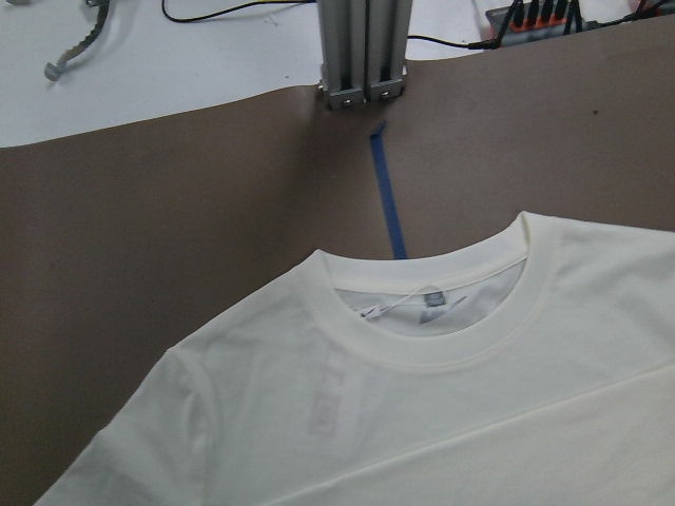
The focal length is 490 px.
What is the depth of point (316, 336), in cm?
36.7
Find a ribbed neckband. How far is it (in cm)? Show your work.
Pixel: (528, 239)
Edges: (317, 321), (547, 278)
Apparent size = √((547 − 317)² + (321 − 278)²) = 234 px
Physical size ≈ 17.9 cm
Distance = focal length × physical size / apparent size = 490 × 17.9 / 234 = 37.5 cm
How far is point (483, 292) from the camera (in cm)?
37.2
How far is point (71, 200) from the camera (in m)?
0.411
